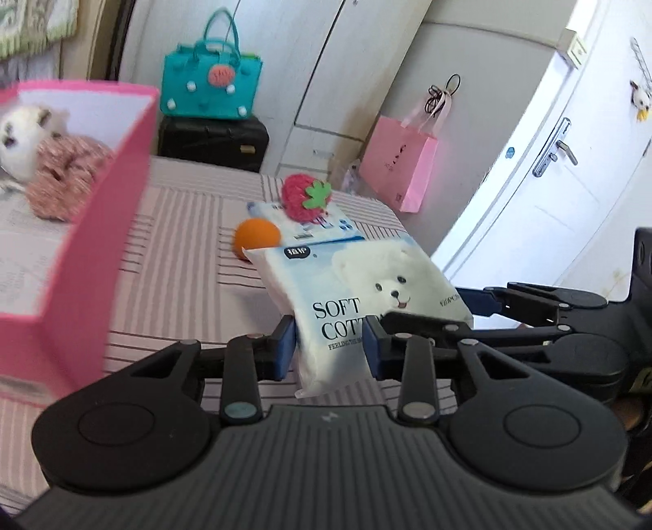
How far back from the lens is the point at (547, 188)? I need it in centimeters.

80.3 centimeters.

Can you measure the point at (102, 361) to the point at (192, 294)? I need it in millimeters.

97 millimeters.

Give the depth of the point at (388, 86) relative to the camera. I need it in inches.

44.2 inches.

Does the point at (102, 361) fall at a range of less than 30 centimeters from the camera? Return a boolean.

True

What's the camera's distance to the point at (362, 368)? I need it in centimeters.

15.8 centimeters.

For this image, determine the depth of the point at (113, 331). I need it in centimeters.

17.1 centimeters.

